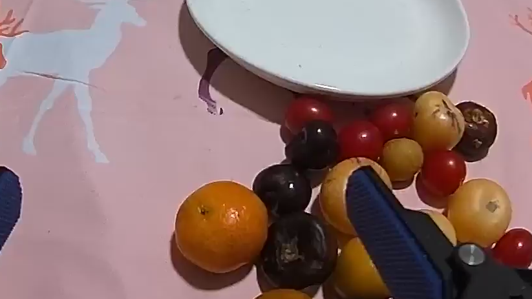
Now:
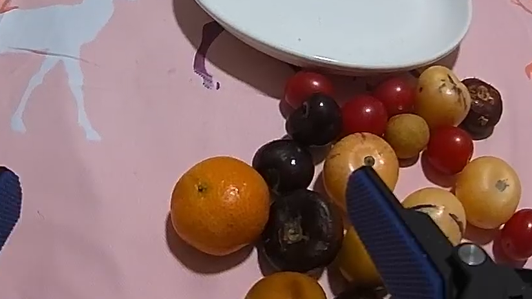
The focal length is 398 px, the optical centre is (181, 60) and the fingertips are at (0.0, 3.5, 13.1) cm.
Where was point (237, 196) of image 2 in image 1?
[237, 218]
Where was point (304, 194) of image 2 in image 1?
[301, 217]
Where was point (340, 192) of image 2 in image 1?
[336, 214]
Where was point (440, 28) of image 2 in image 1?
[438, 52]
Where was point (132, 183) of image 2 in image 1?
[138, 205]
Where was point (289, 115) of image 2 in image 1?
[288, 140]
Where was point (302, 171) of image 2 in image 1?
[300, 194]
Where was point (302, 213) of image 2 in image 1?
[299, 234]
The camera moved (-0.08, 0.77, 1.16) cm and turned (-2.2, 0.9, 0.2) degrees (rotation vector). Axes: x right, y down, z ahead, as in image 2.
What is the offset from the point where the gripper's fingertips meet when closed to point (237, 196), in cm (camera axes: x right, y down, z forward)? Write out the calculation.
Match in image 1: (237, 218)
Lens distortion: too large to triangulate
Estimated depth ≈ 16.5 cm
Right of the camera ≈ 2.4 cm
Down from the camera ≈ 5.9 cm
From the fingertips = (right, down, depth) - fingertips = (2.4, 5.9, 16.5) - (0.0, 3.5, 13.1) = (2.4, 2.4, 3.4) cm
Would the fingertips close on that exact spot? no
